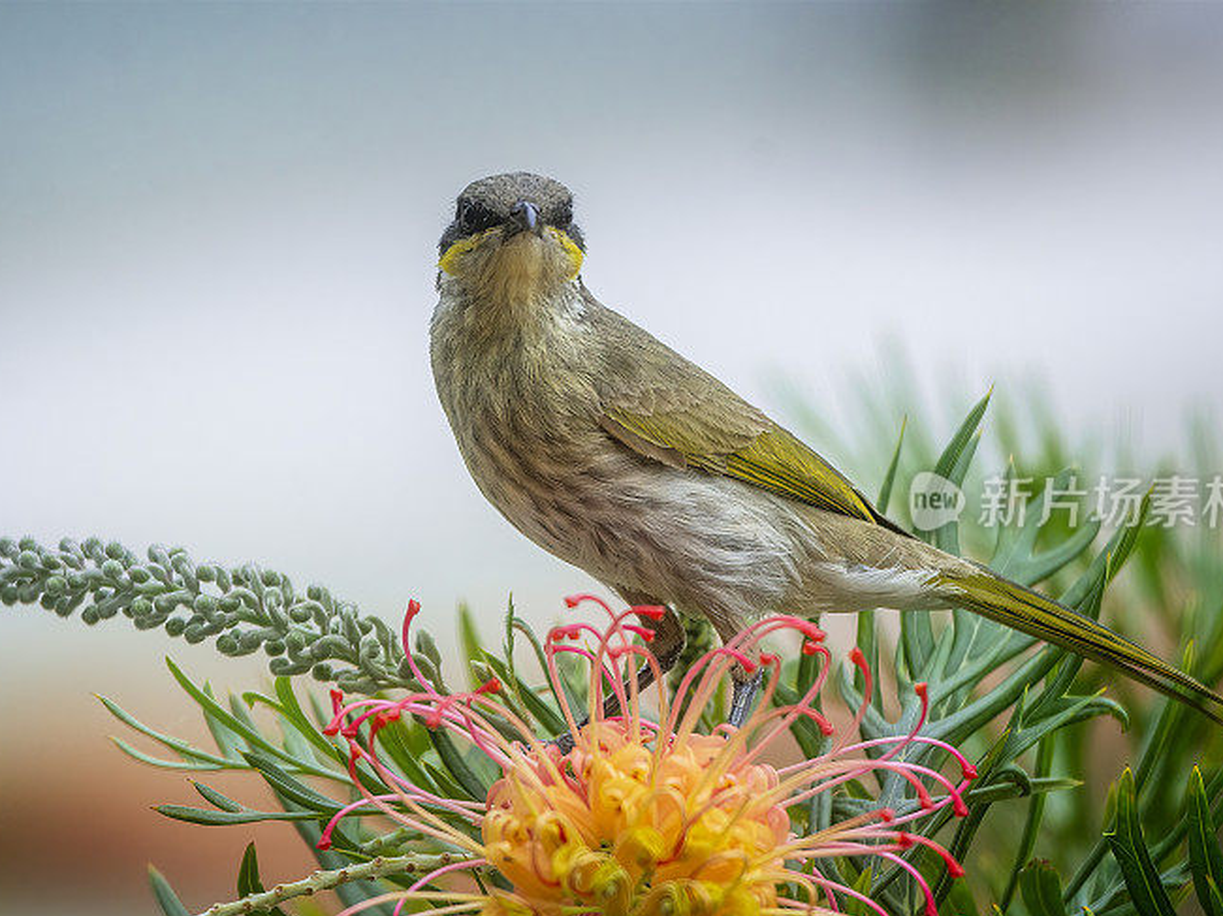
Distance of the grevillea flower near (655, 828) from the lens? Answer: approx. 10.3 in
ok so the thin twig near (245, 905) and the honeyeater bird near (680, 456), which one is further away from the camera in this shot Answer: the honeyeater bird
